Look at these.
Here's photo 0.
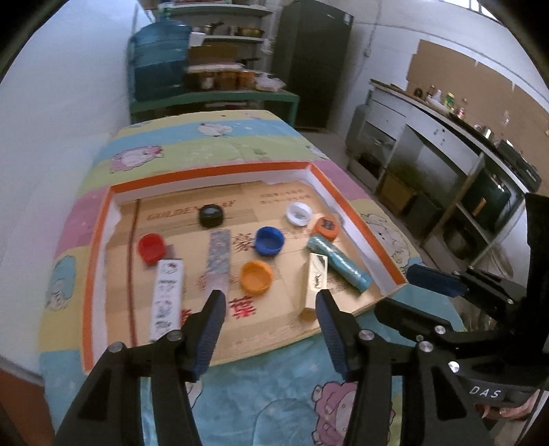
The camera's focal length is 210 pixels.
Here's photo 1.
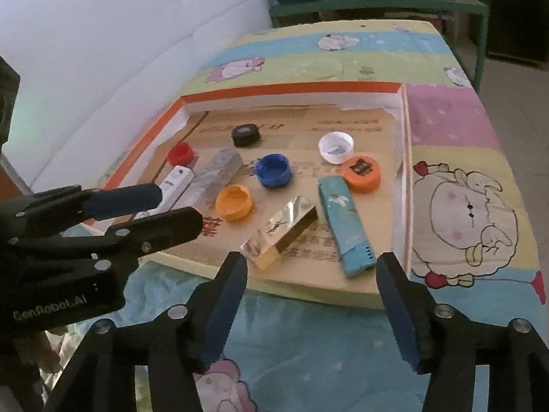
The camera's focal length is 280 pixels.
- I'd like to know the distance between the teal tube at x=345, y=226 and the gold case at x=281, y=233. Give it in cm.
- 4.4 centimeters
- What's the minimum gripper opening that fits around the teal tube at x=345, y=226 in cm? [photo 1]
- 2.2 centimeters
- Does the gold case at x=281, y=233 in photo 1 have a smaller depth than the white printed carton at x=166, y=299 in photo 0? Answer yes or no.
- no
